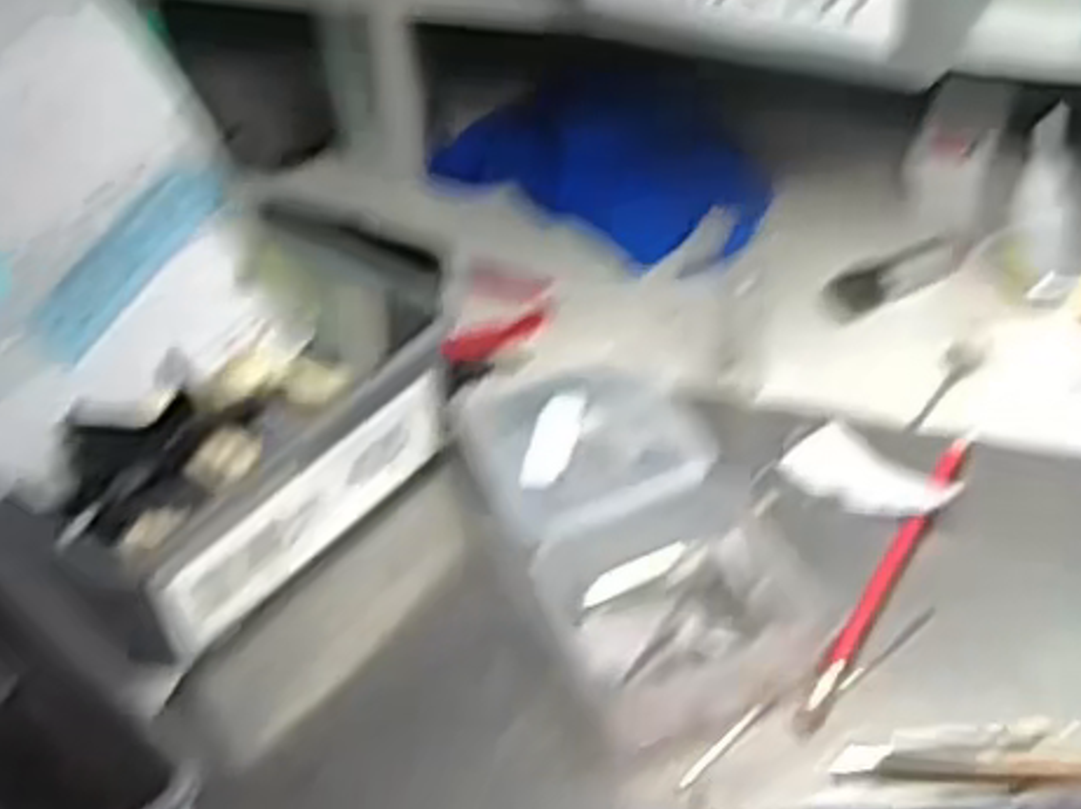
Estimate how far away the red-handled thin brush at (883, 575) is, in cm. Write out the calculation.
Edge pixels: (966, 442), (804, 727)
Physical size parallel to the image plane ≈ 11.3 cm
Apparent size = √((966 - 804)² + (727 - 442)²) = 328 px
Focal length ≈ 1470 px
Depth = focal length · physical size / apparent size = 1470 · 11.3 / 328 = 50.6 cm
